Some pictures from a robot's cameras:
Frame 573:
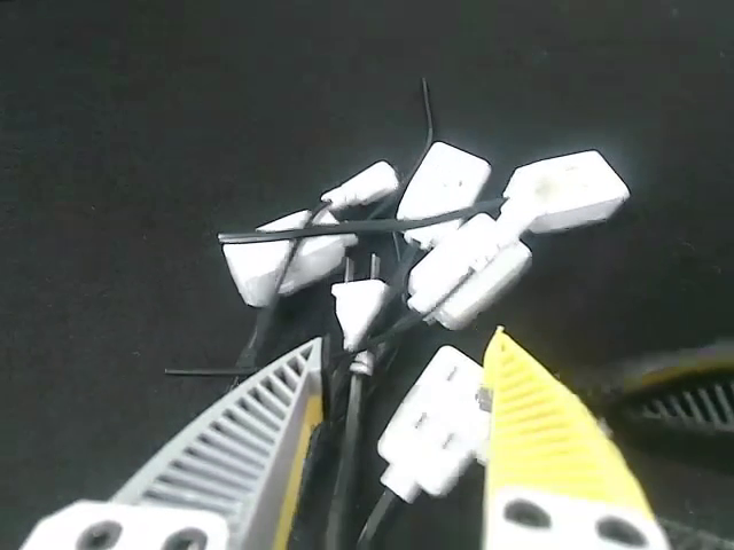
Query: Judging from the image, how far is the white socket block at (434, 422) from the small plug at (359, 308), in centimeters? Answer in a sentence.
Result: It's about 5.6 cm.
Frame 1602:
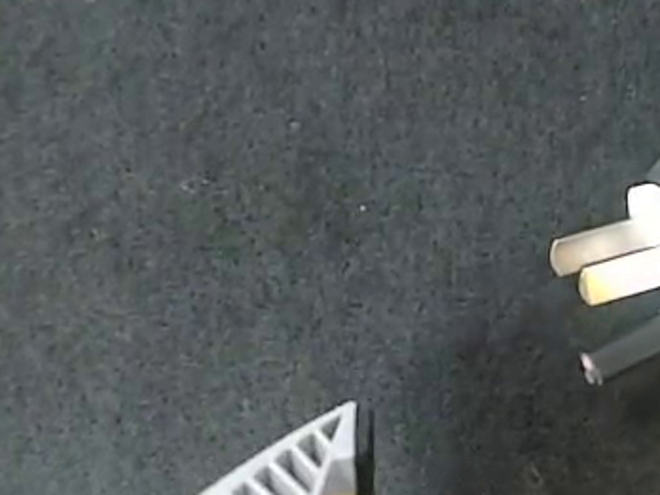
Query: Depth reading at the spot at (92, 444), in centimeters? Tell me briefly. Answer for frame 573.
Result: Estimated at 20.6 cm.
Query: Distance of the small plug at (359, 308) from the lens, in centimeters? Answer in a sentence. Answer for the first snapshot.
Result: The camera is 22.1 cm from the small plug at (359, 308).
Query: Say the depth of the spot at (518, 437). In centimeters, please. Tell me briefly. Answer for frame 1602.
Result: About 14.0 cm.
